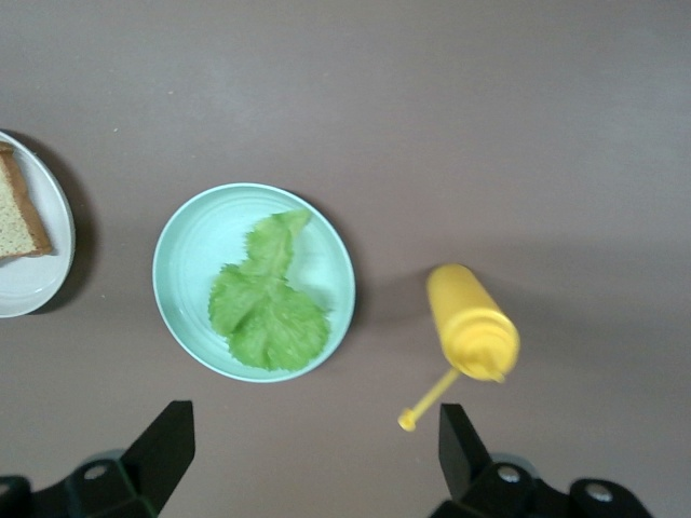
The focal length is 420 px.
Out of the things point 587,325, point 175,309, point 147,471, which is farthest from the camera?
point 175,309

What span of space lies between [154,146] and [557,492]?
42.3 centimetres

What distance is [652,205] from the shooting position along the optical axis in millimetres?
365

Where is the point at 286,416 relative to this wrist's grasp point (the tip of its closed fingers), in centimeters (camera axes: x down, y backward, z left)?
(11.1, -29.5, 5.7)

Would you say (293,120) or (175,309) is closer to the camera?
(293,120)

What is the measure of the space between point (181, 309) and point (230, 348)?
64mm

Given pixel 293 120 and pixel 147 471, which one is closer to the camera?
pixel 147 471

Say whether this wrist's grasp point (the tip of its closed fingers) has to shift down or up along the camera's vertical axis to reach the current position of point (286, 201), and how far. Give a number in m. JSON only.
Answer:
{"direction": "up", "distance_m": 0.114}

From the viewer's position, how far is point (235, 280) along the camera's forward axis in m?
0.412

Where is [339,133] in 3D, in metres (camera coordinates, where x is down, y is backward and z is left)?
(-0.117, -0.383, 0.008)

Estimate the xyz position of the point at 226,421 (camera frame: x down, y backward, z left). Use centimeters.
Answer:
(18.1, -46.9, 13.8)

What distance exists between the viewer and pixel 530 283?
394mm

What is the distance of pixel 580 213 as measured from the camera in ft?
1.227

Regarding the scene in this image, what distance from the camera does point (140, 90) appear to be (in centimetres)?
39.5

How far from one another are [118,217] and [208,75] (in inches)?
6.81

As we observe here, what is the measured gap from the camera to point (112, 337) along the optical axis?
463mm

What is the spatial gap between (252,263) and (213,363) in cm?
11.3

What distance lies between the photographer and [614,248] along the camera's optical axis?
1.239ft

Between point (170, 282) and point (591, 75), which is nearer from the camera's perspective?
point (591, 75)

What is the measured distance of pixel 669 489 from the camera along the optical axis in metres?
0.425

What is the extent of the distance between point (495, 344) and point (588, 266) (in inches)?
7.44

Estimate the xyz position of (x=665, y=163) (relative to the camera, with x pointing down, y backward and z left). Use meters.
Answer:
(-0.084, -0.357, -0.273)

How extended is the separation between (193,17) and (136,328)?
320mm

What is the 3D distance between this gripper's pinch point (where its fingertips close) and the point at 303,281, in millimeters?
257

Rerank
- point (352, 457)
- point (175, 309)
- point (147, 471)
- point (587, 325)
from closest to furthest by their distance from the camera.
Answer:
1. point (147, 471)
2. point (587, 325)
3. point (175, 309)
4. point (352, 457)

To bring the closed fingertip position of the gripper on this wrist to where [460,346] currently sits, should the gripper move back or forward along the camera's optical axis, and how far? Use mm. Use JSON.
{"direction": "forward", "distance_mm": 99}

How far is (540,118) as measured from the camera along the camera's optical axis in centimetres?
36.0
